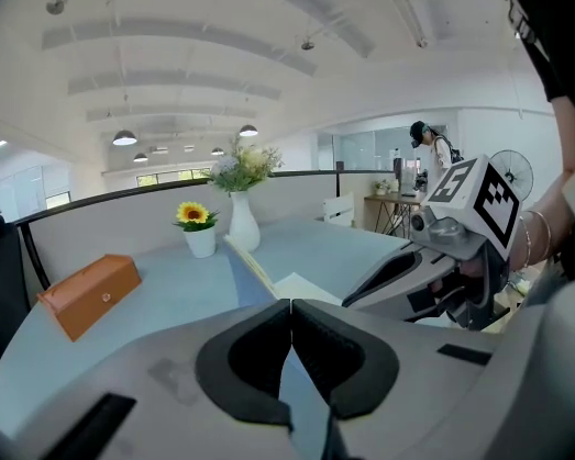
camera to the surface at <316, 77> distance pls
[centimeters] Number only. 320.9
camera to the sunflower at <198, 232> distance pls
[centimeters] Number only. 47.0
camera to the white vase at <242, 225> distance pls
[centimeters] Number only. 51.0
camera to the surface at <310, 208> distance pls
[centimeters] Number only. 110.0
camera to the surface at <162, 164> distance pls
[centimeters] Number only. 444.8
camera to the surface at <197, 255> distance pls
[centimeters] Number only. 50.2
